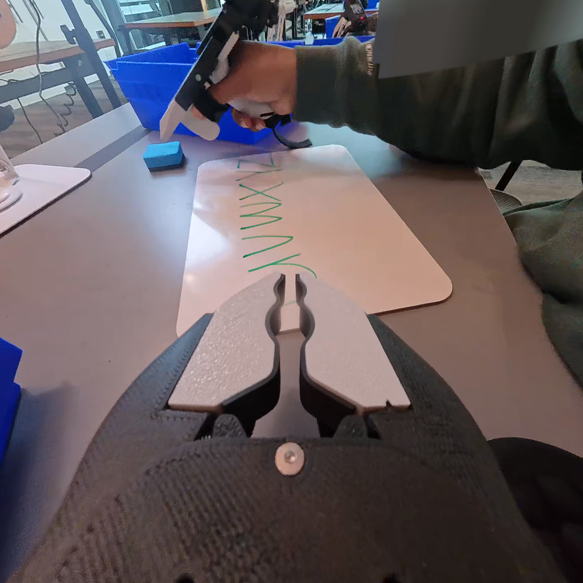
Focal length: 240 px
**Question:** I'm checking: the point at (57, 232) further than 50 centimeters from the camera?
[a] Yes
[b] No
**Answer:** [b]

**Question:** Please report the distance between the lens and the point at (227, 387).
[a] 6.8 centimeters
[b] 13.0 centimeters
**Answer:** [a]

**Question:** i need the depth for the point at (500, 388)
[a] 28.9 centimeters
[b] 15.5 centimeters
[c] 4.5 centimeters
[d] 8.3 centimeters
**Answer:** [b]

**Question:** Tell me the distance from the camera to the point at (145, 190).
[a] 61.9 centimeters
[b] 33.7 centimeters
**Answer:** [b]

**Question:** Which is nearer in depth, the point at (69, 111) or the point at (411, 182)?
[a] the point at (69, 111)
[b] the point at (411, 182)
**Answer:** [b]

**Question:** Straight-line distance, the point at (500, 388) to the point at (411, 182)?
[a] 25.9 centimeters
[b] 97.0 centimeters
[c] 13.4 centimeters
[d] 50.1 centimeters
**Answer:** [a]

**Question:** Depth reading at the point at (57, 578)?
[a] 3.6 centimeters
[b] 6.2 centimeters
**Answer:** [a]

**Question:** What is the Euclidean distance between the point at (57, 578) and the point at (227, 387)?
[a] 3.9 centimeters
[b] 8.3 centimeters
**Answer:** [a]

